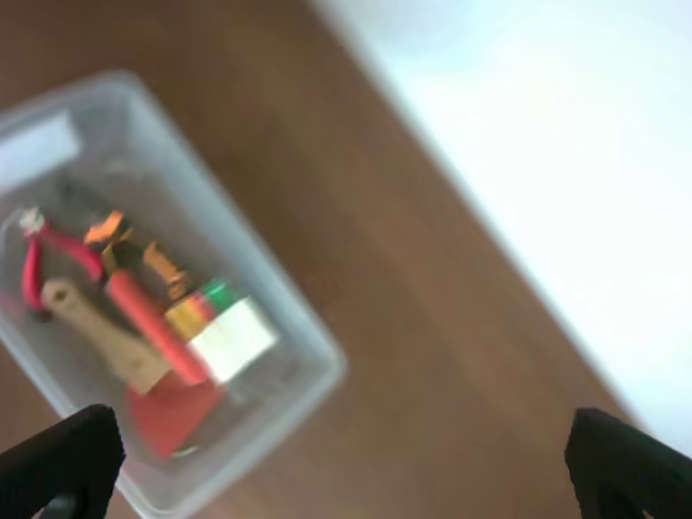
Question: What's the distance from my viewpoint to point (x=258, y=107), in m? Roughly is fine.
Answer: about 0.54 m

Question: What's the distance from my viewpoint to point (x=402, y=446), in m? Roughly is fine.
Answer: about 0.49 m

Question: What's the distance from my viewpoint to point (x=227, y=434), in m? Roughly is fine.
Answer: about 0.44 m

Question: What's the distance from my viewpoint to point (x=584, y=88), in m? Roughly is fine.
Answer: about 0.41 m

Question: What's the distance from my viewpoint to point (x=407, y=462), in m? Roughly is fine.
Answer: about 0.49 m

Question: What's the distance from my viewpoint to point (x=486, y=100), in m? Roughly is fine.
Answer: about 0.49 m

